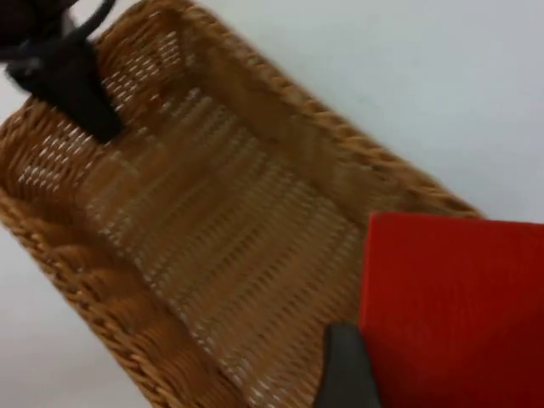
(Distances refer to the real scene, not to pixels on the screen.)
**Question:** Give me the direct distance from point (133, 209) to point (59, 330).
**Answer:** 10.6 cm.

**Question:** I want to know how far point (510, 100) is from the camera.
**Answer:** 43.4 cm.

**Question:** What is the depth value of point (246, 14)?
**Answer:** 49.7 cm.

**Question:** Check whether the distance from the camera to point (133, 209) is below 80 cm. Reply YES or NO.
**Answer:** YES.

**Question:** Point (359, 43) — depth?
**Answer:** 47.1 cm.

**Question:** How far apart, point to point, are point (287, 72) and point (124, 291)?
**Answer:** 24.4 cm.

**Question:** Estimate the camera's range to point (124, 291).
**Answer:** 35.0 cm.

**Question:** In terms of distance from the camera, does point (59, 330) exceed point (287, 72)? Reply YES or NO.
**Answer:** NO.

